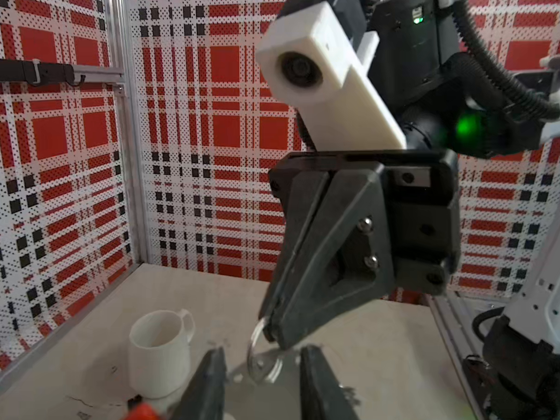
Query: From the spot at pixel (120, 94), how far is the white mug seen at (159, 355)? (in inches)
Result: around 22.2 in
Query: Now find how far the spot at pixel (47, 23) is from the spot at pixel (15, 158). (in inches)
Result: around 9.1 in
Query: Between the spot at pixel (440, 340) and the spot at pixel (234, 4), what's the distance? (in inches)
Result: around 29.5 in
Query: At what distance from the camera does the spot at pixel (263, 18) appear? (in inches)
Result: around 24.8 in
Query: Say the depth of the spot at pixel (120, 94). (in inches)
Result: around 28.0 in
